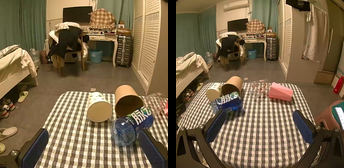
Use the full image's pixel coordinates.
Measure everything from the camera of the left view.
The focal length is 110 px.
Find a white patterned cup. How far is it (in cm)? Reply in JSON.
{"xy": [99, 107], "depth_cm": 29.6}
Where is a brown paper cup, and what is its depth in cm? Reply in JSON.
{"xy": [127, 100], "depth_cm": 33.9}
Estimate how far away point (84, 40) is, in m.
1.746
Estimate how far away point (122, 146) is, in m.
0.250
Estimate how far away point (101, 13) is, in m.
1.973
